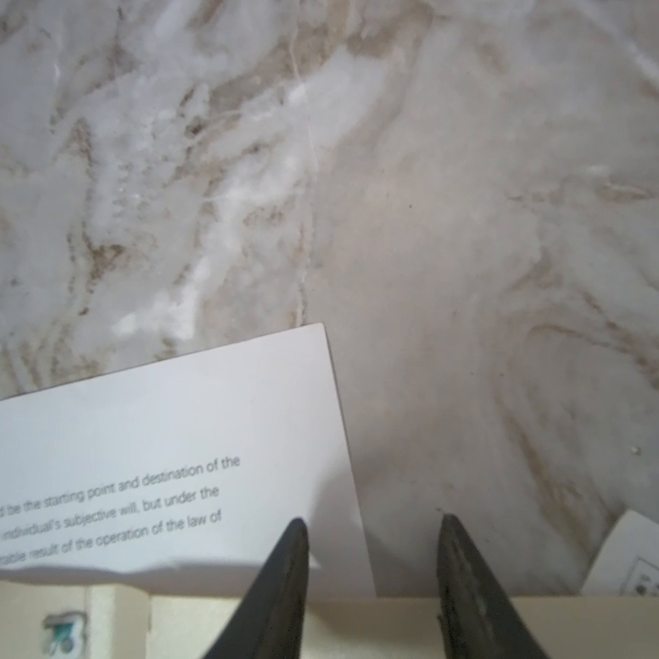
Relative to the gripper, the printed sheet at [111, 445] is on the left.
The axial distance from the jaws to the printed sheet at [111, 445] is 2.0 centimeters.
